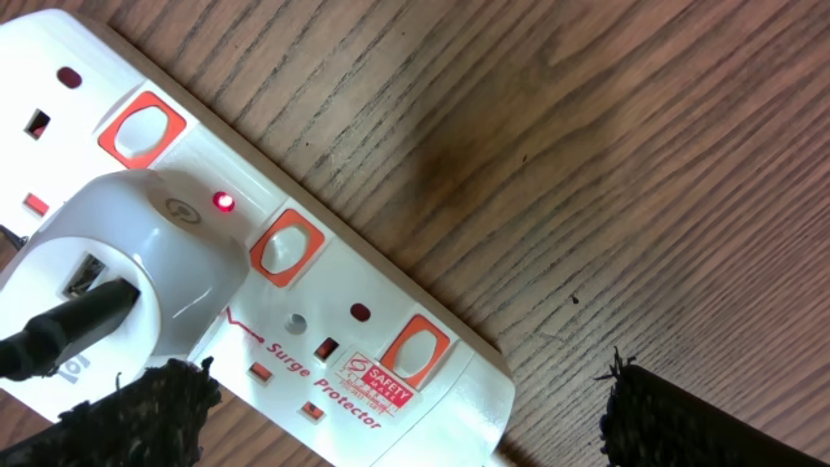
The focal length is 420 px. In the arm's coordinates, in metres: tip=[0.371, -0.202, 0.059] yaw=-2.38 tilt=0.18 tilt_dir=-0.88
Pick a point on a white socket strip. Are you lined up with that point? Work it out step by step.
White socket strip: pixel (341, 350)
Going straight down, the gripper lands at: (409, 300)
Offset right in the picture: about -0.023 m
Offset up in the picture: about -0.015 m
Picture right, in the arm's axes = (cos(yaw), sin(yaw)) = (cos(-2.38), sin(-2.38)) = (-0.724, -0.690)
Picture up, in the arm's axes = (-sin(yaw), cos(yaw)) = (0.690, -0.724)
Move = offset right * picture right + offset up * picture up = -0.023 * (-0.724, -0.690) + (-0.015) * (0.690, -0.724) = (0.006, 0.027) m
Goal = tip + move = (0.371, -0.202) + (0.006, 0.027) = (0.377, -0.175) m
Length of the move = sqrt(0.006^2 + 0.027^2) = 0.028 m
Lined up (within 0.02 m)? 0.028 >= 0.02, so no
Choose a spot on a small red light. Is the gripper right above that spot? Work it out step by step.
Small red light: pixel (223, 200)
Going straight down, the gripper lands at: (409, 300)
Offset right in the picture: about -0.058 m
Offset up in the picture: about 0.035 m
Picture right, in the arm's axes = (cos(yaw), sin(yaw)) = (cos(-2.38), sin(-2.38)) = (-0.724, -0.690)
Picture up, in the arm's axes = (-sin(yaw), cos(yaw)) = (0.690, -0.724)
Move = offset right * picture right + offset up * picture up = -0.058 * (-0.724, -0.690) + 0.035 * (0.690, -0.724) = (0.066, 0.015) m
Goal = tip + move = (0.371, -0.202) + (0.066, 0.015) = (0.437, -0.187) m
Length of the move = sqrt(0.066^2 + 0.015^2) = 0.068 m
Lined up (within 0.02 m)? 0.068 >= 0.02, so no
